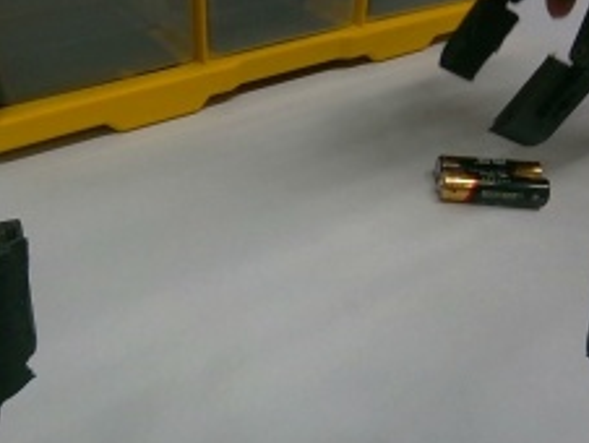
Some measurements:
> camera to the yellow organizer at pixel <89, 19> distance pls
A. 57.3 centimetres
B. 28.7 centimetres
B.
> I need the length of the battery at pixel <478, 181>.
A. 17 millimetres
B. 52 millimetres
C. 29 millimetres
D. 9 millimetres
B.
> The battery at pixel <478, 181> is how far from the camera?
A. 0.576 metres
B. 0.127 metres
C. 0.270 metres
C.
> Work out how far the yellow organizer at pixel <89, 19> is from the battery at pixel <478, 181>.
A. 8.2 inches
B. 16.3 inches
A.
